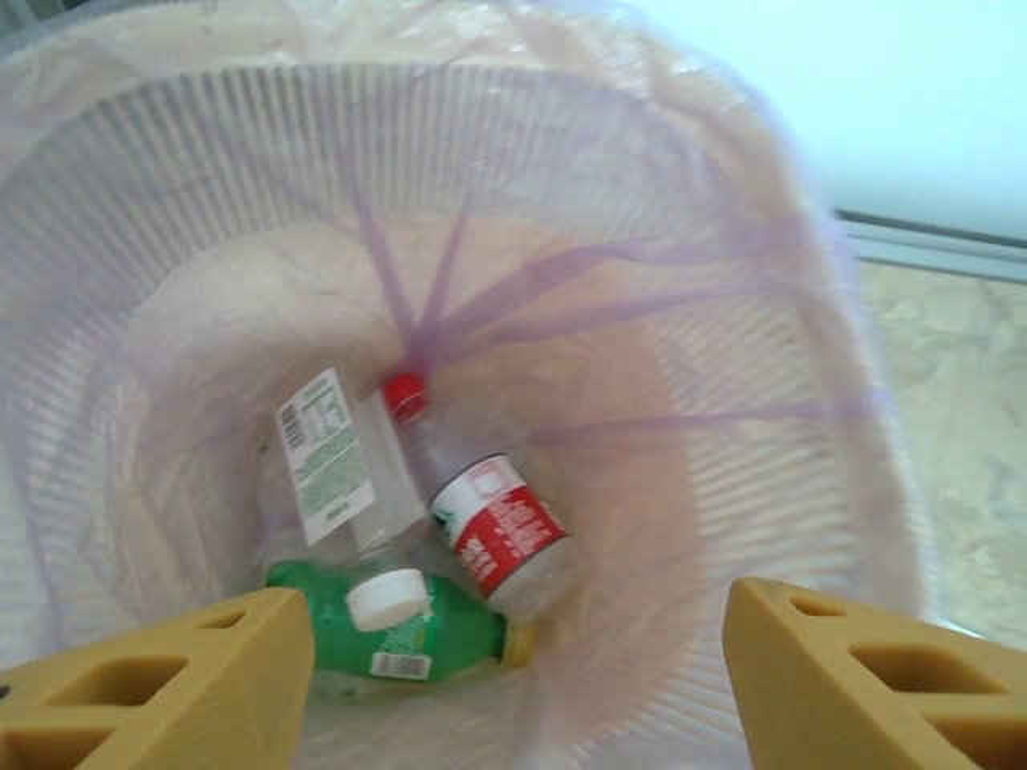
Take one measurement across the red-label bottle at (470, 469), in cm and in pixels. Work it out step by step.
Real size ≈ 17.3 cm
Edges: (418, 376), (548, 609)
Apparent size = sqrt((548 - 418)^2 + (609 - 376)^2) = 267 px
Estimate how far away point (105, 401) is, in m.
0.24
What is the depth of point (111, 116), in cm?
18.3
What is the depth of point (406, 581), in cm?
32.5
